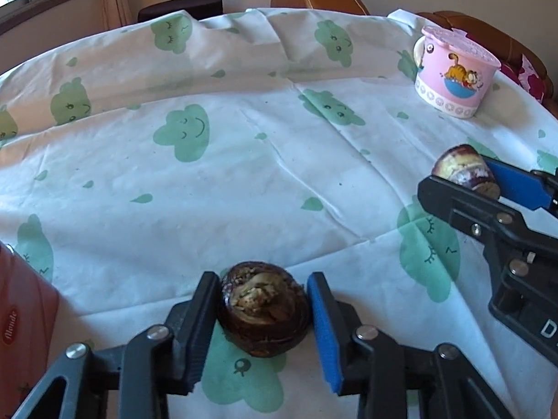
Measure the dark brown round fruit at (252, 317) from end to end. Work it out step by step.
Physical size ~ 3.5 cm
Edge pixels: (230, 340), (293, 277)
Size in pixels = sqrt((293 - 230)**2 + (340 - 277)**2) = 89 px
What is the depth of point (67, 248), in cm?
13.2
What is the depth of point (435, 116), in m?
0.242
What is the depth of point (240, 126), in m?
0.202
